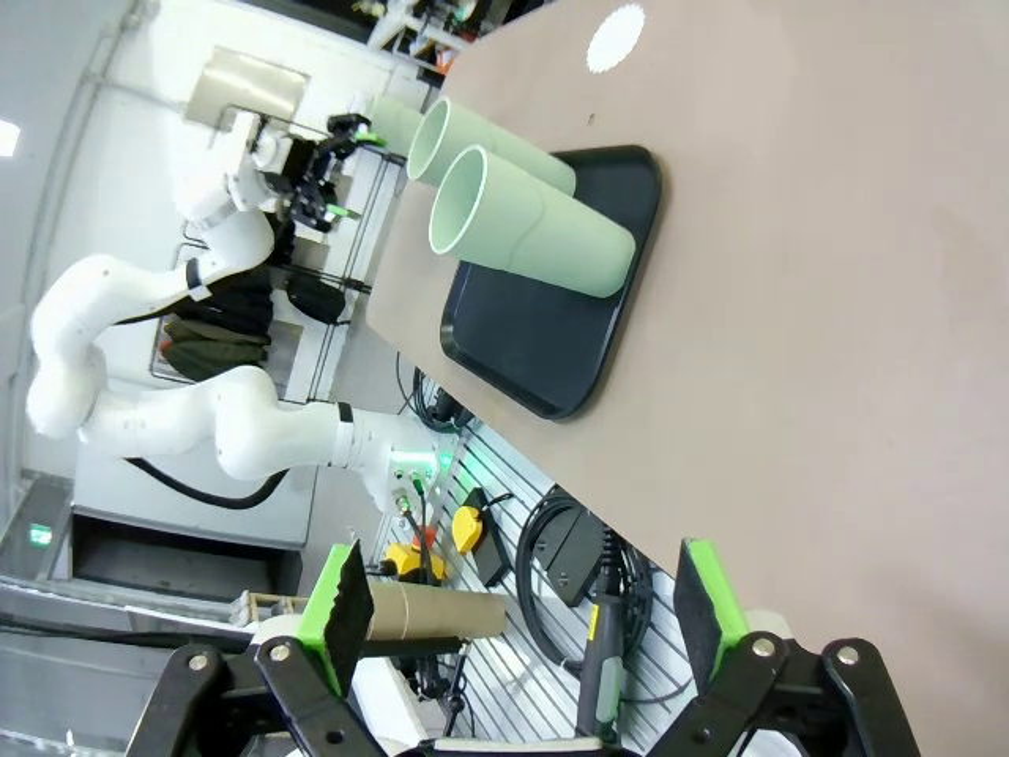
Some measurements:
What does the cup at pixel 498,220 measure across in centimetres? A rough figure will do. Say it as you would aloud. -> Seven centimetres
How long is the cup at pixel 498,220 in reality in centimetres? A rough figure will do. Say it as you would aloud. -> Seventeen centimetres
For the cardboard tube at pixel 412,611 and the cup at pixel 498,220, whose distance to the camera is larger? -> The cardboard tube
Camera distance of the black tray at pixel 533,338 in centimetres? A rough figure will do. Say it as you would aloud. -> Fifty-eight centimetres
